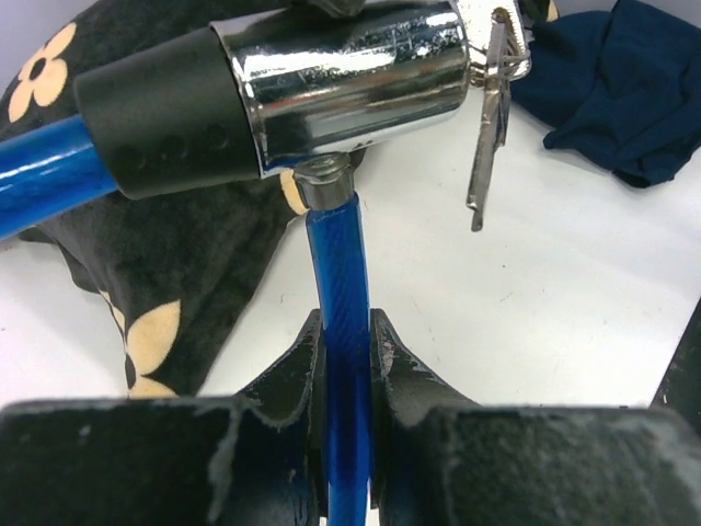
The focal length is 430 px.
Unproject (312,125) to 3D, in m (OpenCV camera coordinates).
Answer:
(-0.007, -0.021, 0.067)

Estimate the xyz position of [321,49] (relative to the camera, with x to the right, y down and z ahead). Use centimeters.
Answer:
(-0.5, -3.2, 6.3)

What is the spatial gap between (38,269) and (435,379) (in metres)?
0.58

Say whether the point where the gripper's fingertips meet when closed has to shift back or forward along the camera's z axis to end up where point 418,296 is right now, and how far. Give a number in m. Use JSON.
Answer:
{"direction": "forward", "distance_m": 0.249}

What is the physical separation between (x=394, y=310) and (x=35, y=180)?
34.8 cm

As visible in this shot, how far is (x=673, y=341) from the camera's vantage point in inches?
13.30

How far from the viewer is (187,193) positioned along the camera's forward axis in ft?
1.16

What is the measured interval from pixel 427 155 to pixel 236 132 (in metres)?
0.45

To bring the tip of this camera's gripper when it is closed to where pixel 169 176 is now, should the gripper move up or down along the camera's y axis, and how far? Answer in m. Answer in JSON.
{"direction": "up", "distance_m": 0.032}

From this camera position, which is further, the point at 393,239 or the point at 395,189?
the point at 395,189

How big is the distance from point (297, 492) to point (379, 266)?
36.5 cm

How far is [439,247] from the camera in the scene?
1.388ft

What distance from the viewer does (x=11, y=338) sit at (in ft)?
1.50

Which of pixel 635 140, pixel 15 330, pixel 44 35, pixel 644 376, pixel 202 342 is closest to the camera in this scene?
pixel 644 376

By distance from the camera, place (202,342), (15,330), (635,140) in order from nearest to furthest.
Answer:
(202,342)
(635,140)
(15,330)

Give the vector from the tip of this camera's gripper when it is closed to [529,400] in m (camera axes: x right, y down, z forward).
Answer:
(0.137, 0.089, 0.184)

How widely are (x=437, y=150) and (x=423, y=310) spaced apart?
204 millimetres

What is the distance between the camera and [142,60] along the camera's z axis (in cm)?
6.2

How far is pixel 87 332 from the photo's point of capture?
17.42 inches

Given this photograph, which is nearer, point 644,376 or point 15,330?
point 644,376

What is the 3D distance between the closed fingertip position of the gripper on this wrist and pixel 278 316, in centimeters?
27.6

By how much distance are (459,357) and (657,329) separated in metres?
0.16

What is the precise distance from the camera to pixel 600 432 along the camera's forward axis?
0.106 feet

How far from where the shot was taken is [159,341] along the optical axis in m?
0.35

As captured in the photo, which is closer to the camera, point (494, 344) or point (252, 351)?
point (494, 344)

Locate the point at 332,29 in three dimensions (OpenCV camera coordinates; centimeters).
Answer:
(-0.4, -3.5, 6.4)

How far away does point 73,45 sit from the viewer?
35.6cm
